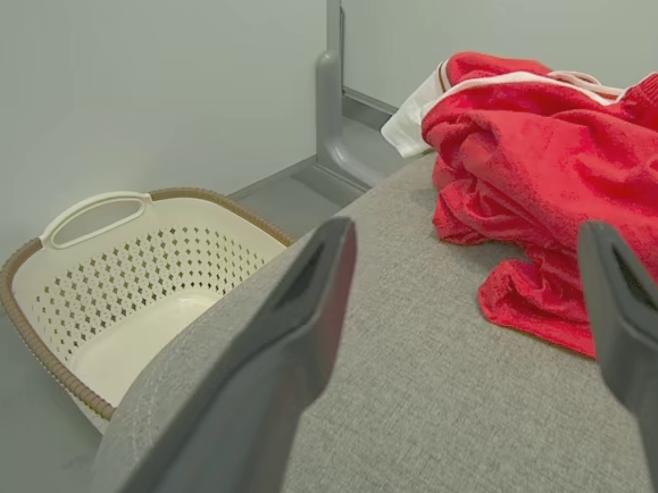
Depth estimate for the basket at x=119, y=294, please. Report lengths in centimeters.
75.3 cm, roughly.
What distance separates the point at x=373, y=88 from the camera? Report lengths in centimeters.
About 108.1 cm from the camera.
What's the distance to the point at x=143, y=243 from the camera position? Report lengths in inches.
Roughly 29.2 in.
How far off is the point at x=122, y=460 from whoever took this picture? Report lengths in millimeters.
I'd estimate 246 mm.
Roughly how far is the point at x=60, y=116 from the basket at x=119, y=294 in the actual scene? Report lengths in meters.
It's about 0.243 m.
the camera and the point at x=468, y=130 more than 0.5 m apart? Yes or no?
No.
